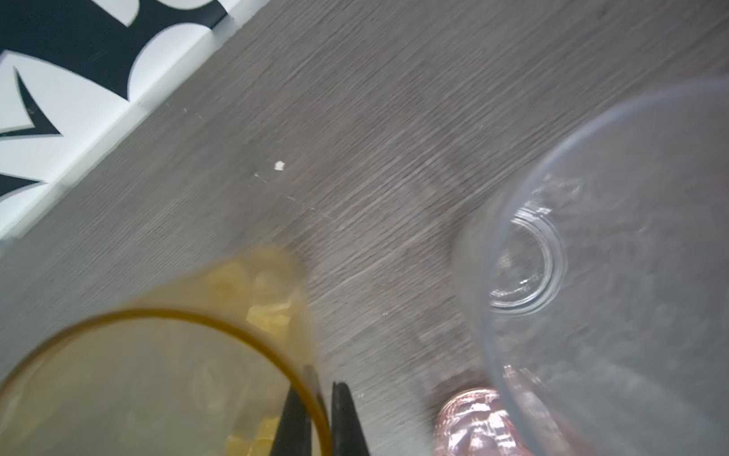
What's the z-distance of the spot at pixel x=429, y=106 from the camera?
(a) 508 millimeters
(b) 325 millimeters
(c) 208 millimeters
(d) 793 millimeters
Answer: c
How far off is the spot at pixel x=369, y=1 from whoever took this picture?
(a) 217 millimeters
(b) 427 millimeters
(c) 840 millimeters
(d) 110 millimeters
Answer: a
I want to know how far the spot at pixel x=651, y=364 is from the camera.
(a) 188 millimeters
(b) 944 millimeters
(c) 322 millimeters
(d) 551 millimeters
Answer: a
Which is farther out, the spot at pixel x=281, y=440 or the spot at pixel x=243, y=31?
(a) the spot at pixel x=243, y=31
(b) the spot at pixel x=281, y=440
Answer: a
